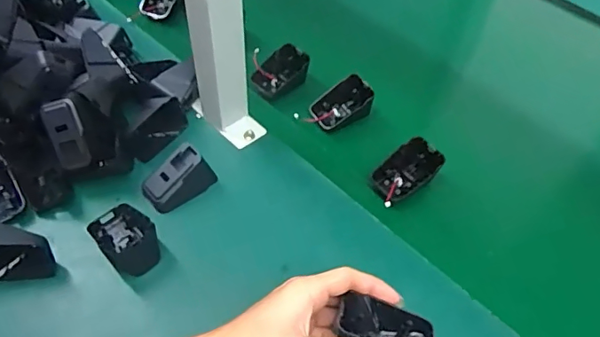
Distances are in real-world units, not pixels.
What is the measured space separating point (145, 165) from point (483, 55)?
54.7 cm

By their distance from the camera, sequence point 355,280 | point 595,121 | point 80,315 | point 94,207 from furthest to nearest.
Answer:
point 595,121
point 94,207
point 80,315
point 355,280

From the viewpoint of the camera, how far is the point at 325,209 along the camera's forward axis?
1.656 feet

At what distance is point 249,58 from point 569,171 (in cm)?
52.4

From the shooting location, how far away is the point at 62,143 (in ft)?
1.539

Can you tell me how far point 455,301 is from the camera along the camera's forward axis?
1.453 ft

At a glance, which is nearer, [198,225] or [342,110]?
[198,225]

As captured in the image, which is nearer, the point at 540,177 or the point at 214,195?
the point at 214,195

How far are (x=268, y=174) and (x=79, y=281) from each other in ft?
0.680

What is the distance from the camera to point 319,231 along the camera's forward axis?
1.613 ft

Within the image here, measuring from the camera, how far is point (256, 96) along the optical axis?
0.605m

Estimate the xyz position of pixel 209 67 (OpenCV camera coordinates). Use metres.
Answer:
(-0.093, -0.103, 0.507)

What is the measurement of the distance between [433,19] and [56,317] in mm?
665

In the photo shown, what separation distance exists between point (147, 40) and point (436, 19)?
0.443 metres

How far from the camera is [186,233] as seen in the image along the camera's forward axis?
48.3 cm

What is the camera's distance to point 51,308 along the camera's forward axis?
44.3 centimetres

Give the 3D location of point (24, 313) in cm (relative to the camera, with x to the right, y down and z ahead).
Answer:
(-24.6, 13.0, 44.3)

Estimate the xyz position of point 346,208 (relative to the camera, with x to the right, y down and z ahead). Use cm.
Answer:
(4.7, 4.1, 50.4)

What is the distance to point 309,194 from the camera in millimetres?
514

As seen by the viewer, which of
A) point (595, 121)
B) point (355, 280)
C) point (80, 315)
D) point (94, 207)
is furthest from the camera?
point (595, 121)

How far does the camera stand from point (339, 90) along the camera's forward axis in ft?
1.919

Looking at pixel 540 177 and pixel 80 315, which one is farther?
pixel 540 177

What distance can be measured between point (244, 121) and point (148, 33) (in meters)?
0.229
